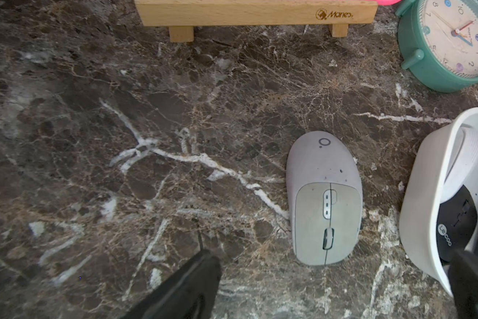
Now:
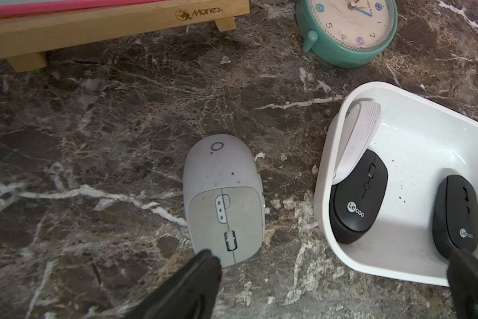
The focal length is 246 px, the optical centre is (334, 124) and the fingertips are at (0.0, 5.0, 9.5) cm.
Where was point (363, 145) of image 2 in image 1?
[468, 170]
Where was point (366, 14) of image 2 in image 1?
[468, 43]
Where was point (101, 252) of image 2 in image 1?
[207, 221]
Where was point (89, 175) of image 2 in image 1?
[208, 145]
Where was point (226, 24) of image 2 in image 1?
[341, 30]
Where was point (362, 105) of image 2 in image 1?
[466, 130]
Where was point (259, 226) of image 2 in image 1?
[355, 230]
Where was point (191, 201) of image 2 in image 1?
[299, 190]
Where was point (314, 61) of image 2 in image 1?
[409, 80]
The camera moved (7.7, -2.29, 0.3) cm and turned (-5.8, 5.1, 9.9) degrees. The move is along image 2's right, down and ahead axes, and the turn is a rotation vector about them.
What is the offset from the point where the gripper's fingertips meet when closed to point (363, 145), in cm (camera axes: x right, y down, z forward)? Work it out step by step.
Match in image 1: (468, 170)
Lens distortion: small
Without the rotation = (468, 170) rotated by (5.8, -5.1, -9.9) degrees = (443, 123)
Parallax in x = 443 − 363 = 80 px
Pixels from centre = 443 − 334 = 109 px
Depth = (focal length × move right − pixels from centre × move ahead) ÷ parallax = (246 × 7.7 − 109 × 0.3) ÷ 80 = (1894.2 − 32.7) ÷ 80 = 1861.5 ÷ 80 = 23.3 cm
Right of the camera = (x − centre x) × depth ÷ focal length = (363 − 334) × 23.3 ÷ 246 = 2.7 cm
Down from the camera = (y − centre y) × depth ÷ focal length = (145 − 124) × 23.3 ÷ 246 = 2.0 cm
From the fingertips = (right, down, depth) − fingertips = (2.7, 2.0, 23.3) − (0.0, 5.0, 9.5) = (2.7, -3.0, 13.8) cm
Is that point where the fingertips would close? no
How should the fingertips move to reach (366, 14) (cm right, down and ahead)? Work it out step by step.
Match in image 1: (468, 43)
Lens distortion: small
Without the rotation = (468, 43) rotated by (5.8, -5.1, -9.9) degrees = (428, -2)
Parallax in x = 428 − 366 = 62 px
Pixels from centre = 428 − 334 = 94 px
Depth = (focal length × move right − pixels from centre × move ahead) ÷ parallax = (246 × 7.7 − 94 × 0.3) ÷ 62 = (1894.2 − 28.2) ÷ 62 = 1866 ÷ 62 = 30.1 cm
Right of the camera ≈ 4.0 cm
Down from the camera ≈ -12.6 cm
From the fingertips = (right, down, depth) − fingertips = (4.0, -12.6, 30.1) − (0.0, 5.0, 9.5) = (4.0, -17.6, 20.6) cm
Is that point where the fingertips would close? no
